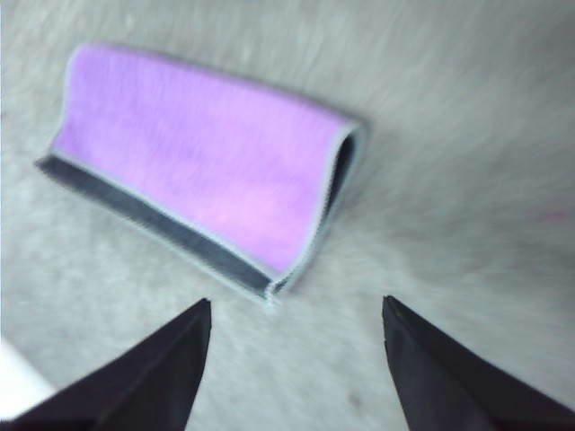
Next: point column 440, row 113 or point column 155, row 100, which is closer to the camera? Answer: point column 440, row 113
Let me know the depth of the cloth at column 202, row 166. Report lengths in centimeters. A rough figure will do. Number only. Not visible? Then just say skip. Answer: 27
